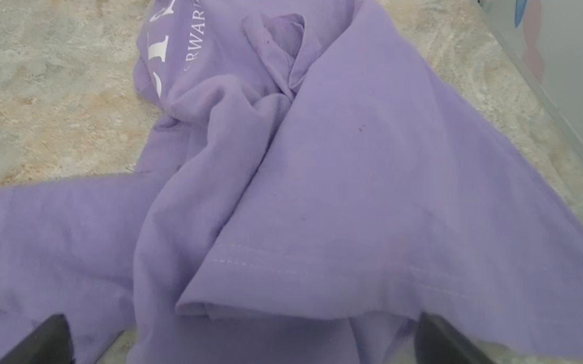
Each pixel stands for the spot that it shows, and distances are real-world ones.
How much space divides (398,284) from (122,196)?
0.14 meters

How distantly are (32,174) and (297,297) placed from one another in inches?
6.79

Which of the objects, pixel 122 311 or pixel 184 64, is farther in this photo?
pixel 184 64

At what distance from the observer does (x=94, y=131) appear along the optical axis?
22.4 cm

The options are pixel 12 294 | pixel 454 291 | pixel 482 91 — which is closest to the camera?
pixel 12 294

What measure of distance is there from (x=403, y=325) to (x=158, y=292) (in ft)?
0.37

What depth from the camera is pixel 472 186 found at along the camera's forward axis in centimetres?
24.2

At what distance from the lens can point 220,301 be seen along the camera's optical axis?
139mm

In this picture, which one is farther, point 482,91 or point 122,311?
point 482,91

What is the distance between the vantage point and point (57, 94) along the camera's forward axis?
23.3 cm

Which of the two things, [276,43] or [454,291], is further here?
[276,43]

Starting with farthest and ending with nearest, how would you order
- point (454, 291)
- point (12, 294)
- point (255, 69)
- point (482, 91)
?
point (482, 91) → point (255, 69) → point (454, 291) → point (12, 294)

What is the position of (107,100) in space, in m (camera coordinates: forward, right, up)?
(0.239, -0.132, 0.054)

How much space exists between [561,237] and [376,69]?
14.0cm

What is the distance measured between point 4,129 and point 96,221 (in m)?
0.11

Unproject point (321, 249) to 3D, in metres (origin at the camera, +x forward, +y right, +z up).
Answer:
(0.158, 0.011, -0.025)

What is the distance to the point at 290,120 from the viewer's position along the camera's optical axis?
0.18 m

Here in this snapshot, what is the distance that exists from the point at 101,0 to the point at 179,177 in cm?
24.2

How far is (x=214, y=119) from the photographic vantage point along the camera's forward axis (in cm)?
15.3

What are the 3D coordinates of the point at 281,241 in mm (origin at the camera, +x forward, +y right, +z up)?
(153, -6, -22)

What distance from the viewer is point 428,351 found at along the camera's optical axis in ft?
0.33

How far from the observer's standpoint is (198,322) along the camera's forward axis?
0.15 m

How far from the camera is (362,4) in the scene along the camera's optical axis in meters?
0.26
